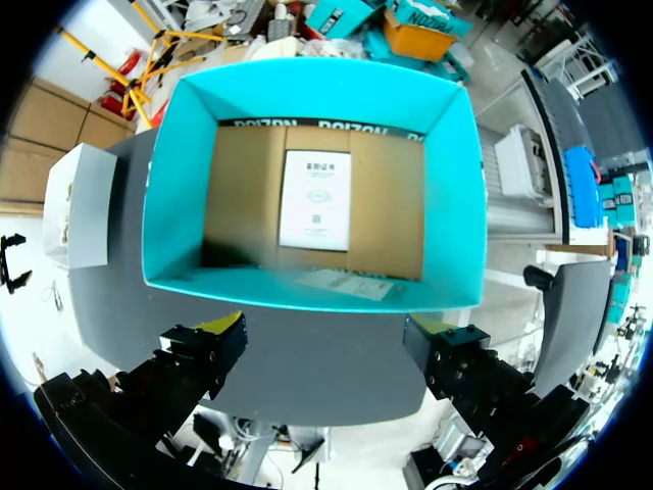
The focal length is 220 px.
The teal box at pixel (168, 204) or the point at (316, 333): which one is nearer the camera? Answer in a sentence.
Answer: Weighing the teal box at pixel (168, 204) against the point at (316, 333) for camera distance, the nearer is the teal box at pixel (168, 204).
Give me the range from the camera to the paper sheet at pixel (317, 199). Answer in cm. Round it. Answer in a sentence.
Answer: The camera is separated from the paper sheet at pixel (317, 199) by 34 cm.
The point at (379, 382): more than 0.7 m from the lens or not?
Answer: No.
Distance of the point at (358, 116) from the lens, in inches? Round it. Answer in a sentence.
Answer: Looking through the camera, the point at (358, 116) is about 12 in away.
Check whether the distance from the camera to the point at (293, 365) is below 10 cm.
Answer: No.
